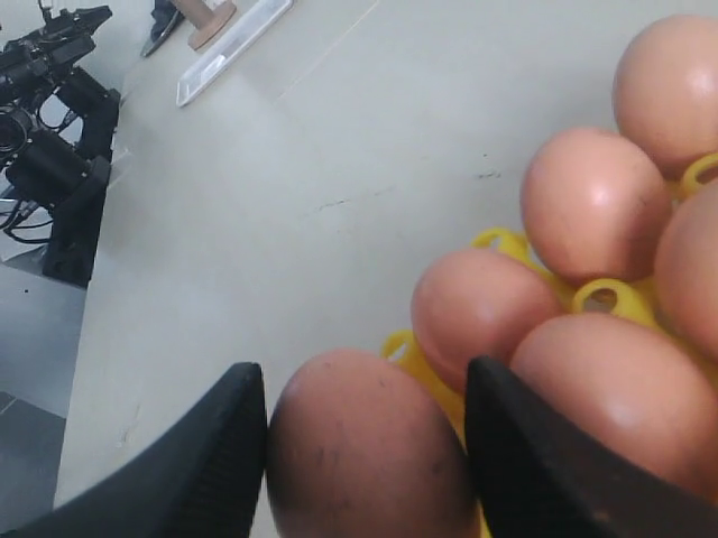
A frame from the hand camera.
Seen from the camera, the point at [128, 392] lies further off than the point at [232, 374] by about 29.3 cm.
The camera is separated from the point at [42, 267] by 102.1 cm.
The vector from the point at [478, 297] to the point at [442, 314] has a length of 1.1 cm.
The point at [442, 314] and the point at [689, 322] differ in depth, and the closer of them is the point at [689, 322].
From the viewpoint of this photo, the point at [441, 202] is 30.5 cm away.
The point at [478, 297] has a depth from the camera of 15.3 cm.
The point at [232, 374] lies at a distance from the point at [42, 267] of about 106.6 cm.
